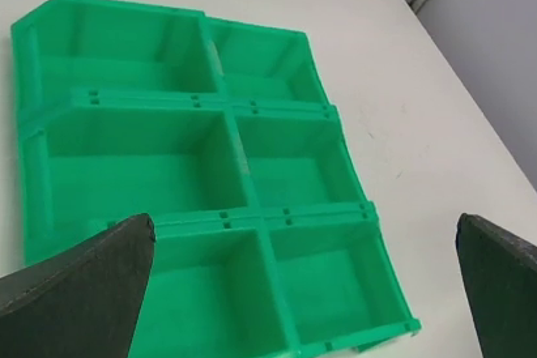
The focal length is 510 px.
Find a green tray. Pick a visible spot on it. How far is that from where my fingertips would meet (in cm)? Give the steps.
Where the fingertips would meet: pixel (303, 225), depth: about 14.9 cm
Green tray: pixel (191, 119), depth: about 48.2 cm
Forward = object depth - fingertip depth = 48.2 - 14.9 = 33.3 cm
Right of the fingertips: about -10.9 cm
Down from the fingertips: about -6.1 cm
Total distance = sqrt(forward^2 + right^2 + down^2) = sqrt(33.3^2 + (-10.9)^2 + (-6.1)^2) = 35.6 cm
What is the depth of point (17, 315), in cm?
8.1
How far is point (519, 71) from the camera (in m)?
0.88
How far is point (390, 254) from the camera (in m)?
0.61
